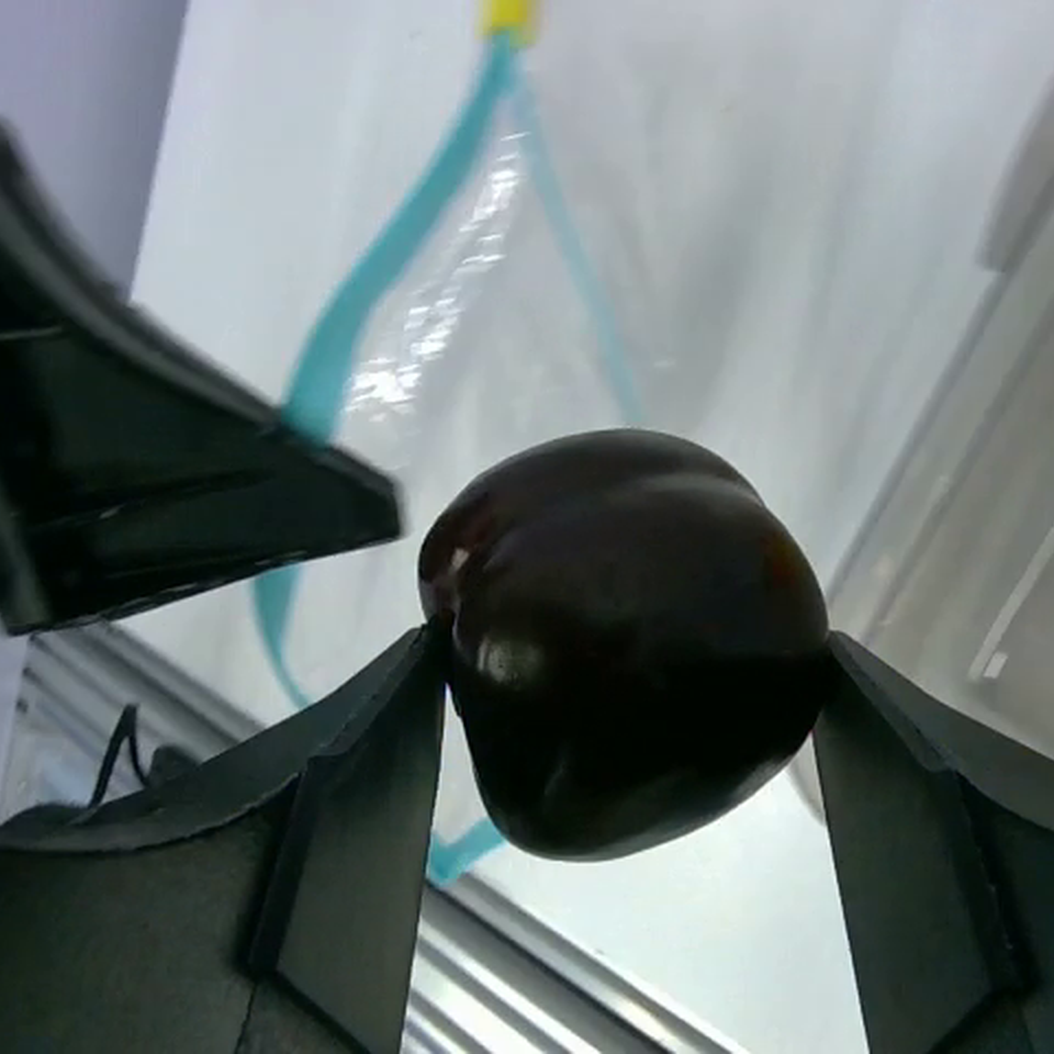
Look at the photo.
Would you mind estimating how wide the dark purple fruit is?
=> 5.7 centimeters
